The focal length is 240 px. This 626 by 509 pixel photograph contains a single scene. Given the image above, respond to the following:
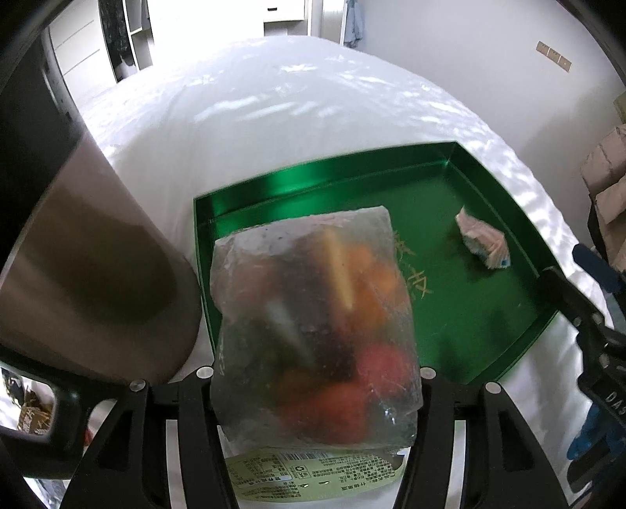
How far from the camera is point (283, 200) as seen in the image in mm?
215

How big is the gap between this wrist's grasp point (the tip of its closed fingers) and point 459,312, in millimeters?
119

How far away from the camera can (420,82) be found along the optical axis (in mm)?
425

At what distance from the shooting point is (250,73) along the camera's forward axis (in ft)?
1.29

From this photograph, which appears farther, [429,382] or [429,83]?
[429,83]

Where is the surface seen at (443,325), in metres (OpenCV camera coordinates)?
(0.098, 0.046, 0.158)

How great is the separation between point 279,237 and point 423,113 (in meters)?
0.39

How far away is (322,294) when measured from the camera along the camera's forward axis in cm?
7.3

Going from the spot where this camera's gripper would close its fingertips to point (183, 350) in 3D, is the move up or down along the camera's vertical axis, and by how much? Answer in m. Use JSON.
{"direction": "down", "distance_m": 0.029}

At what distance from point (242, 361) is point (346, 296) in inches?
1.49

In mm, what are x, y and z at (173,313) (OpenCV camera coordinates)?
(-96, 34, 142)

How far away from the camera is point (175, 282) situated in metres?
0.15

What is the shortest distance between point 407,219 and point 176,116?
1.257ft

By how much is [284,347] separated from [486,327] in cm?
17.5

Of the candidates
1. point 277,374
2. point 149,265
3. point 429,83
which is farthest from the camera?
point 429,83

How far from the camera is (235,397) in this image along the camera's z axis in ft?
0.21

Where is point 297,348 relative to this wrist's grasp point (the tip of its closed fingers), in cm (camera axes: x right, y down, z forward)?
(-0.4, -1.0, -6.4)

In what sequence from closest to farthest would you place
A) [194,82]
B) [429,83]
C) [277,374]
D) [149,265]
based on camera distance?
[277,374] → [149,265] → [194,82] → [429,83]

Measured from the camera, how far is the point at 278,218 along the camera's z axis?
0.21m

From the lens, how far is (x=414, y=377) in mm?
65

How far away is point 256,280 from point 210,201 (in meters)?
0.15

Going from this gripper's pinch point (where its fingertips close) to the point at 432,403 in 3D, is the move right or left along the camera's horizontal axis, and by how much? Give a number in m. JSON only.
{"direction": "right", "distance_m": 0.038}

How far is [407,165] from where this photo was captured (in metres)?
0.24

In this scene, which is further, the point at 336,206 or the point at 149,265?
the point at 336,206

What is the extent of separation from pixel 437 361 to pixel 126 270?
0.20 m

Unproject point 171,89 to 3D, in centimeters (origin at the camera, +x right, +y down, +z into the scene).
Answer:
(-34.1, -41.9, 38.2)

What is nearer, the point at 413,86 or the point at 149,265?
the point at 149,265
